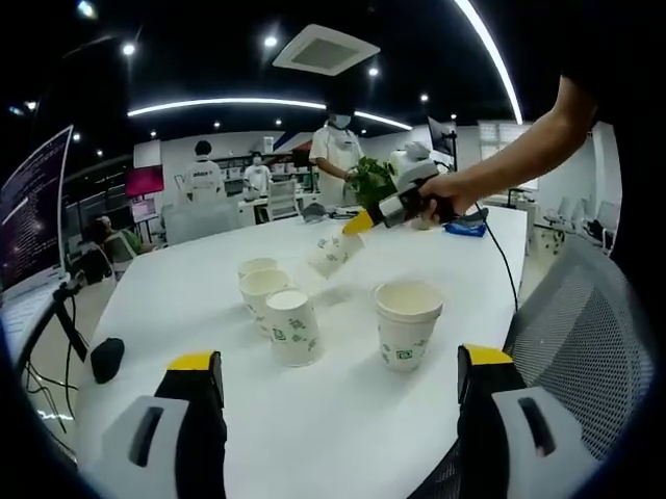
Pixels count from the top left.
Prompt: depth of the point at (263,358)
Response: 0.258 m

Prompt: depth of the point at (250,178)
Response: 3.960 m

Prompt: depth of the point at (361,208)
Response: 1.444 m

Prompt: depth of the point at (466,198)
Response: 0.303 m

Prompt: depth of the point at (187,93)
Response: 2.172 m

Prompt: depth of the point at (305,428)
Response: 0.160 m

